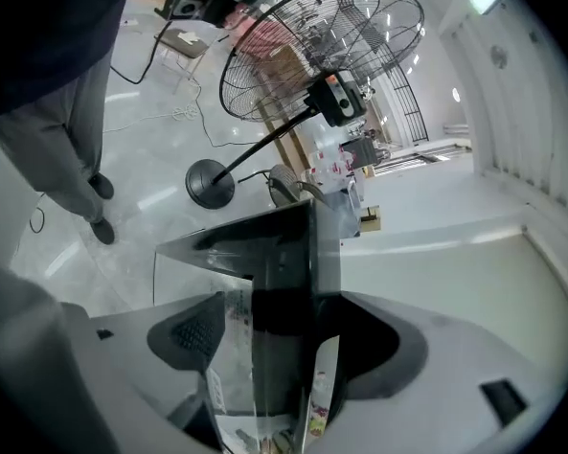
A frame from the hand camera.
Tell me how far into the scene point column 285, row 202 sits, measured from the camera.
1110 millimeters
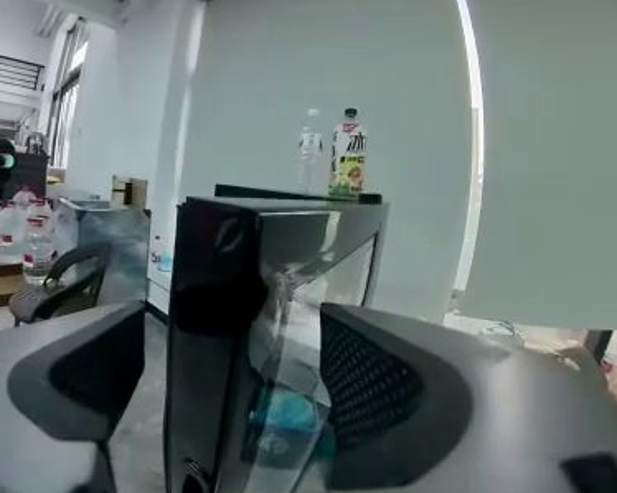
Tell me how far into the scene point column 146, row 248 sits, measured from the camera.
1515 millimeters
